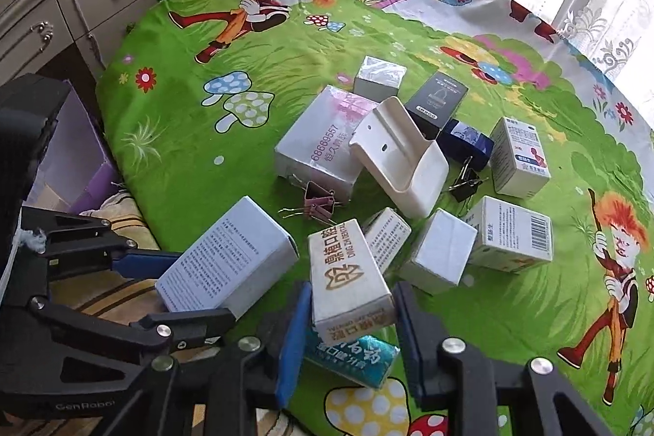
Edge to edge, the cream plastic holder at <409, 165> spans 8 cm.
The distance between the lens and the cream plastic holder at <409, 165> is 23 cm.
